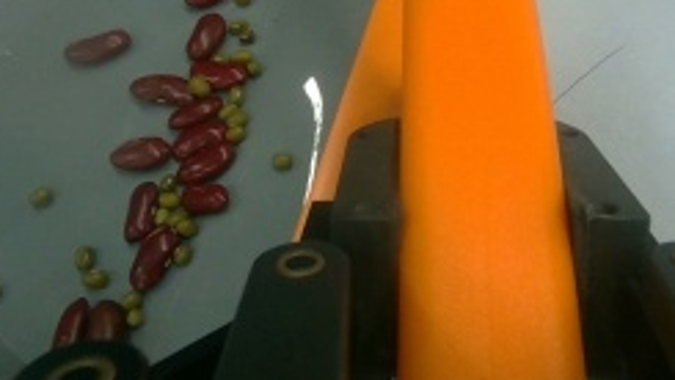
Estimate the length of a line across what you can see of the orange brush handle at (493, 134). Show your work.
Real size: about 2.2 cm
Endpoints: (403, 134), (555, 134)
Size in the image = 555 - 403 = 152 px
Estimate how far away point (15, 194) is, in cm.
15.6
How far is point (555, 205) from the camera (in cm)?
8.2
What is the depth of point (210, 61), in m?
0.170
